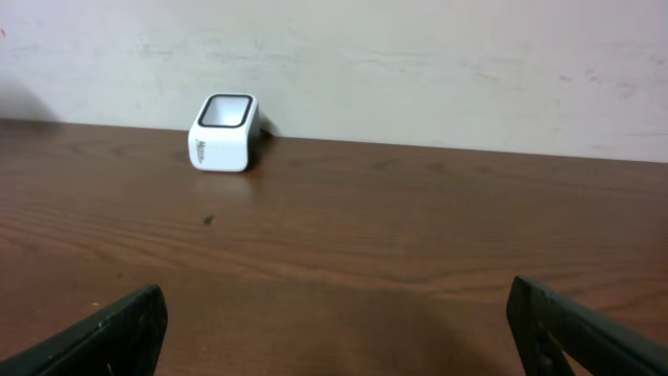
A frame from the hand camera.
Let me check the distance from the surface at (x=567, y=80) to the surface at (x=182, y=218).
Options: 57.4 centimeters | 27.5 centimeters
57.4 centimeters
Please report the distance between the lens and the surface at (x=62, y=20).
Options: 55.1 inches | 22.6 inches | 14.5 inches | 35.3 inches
22.6 inches
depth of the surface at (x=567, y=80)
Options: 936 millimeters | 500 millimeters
500 millimeters
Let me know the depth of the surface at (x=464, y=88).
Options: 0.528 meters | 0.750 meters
0.528 meters
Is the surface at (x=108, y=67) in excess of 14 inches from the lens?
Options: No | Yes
Yes
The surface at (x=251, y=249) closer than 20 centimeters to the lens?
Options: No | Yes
No
